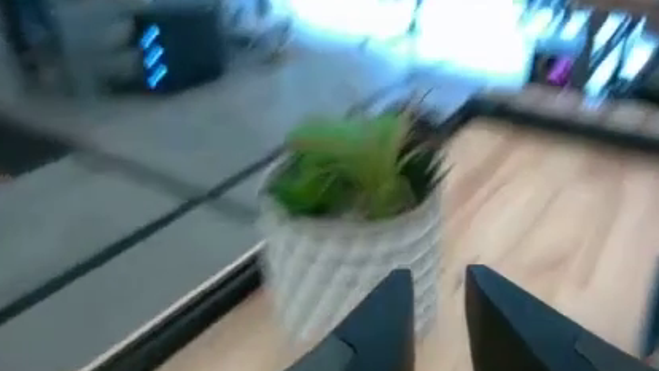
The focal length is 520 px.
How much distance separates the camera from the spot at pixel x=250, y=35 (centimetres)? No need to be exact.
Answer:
about 386 centimeters
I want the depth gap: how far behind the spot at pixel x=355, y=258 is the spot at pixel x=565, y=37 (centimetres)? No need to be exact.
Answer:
about 187 centimeters
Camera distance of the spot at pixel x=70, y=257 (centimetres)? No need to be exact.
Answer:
about 192 centimeters
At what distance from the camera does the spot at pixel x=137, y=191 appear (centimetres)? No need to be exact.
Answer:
about 232 centimeters
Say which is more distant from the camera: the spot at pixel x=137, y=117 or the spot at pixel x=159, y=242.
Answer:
the spot at pixel x=137, y=117
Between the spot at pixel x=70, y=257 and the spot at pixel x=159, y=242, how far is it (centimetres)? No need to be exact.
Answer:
about 29 centimeters
